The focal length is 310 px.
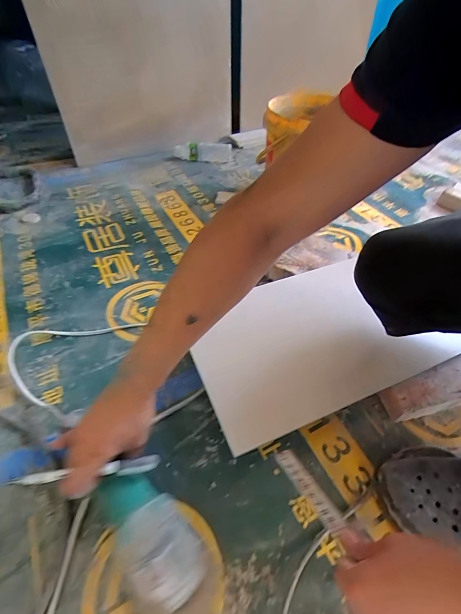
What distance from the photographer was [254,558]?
1.267 ft

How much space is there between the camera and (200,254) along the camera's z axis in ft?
1.054

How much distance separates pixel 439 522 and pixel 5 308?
800 mm

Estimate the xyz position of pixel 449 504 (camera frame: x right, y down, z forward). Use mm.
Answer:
(268, 242, 386)

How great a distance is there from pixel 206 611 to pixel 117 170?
114.1 cm

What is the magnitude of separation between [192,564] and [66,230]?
78.5cm

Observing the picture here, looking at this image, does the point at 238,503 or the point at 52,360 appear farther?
the point at 52,360

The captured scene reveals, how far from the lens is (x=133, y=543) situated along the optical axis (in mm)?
321

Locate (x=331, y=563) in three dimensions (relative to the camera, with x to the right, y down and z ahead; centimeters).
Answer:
(12.3, 31.1, 38.2)

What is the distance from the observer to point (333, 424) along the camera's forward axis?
498 mm

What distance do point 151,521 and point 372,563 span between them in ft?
0.720

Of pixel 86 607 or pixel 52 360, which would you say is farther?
pixel 52 360

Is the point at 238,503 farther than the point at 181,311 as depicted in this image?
Yes

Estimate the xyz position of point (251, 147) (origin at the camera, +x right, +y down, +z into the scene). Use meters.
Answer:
(0.082, -0.629, 1.235)

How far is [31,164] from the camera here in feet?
3.512

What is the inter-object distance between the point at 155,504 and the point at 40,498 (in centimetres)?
18.4

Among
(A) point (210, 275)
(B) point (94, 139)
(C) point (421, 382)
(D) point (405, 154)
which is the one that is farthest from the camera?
(B) point (94, 139)

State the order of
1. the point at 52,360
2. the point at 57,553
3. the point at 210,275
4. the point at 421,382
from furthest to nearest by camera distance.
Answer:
1. the point at 52,360
2. the point at 421,382
3. the point at 57,553
4. the point at 210,275

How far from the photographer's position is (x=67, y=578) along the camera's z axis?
0.367m

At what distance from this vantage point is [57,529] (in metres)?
0.399

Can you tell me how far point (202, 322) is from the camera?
0.354 meters

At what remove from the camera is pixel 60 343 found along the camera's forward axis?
588 mm

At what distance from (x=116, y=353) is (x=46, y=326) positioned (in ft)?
0.530
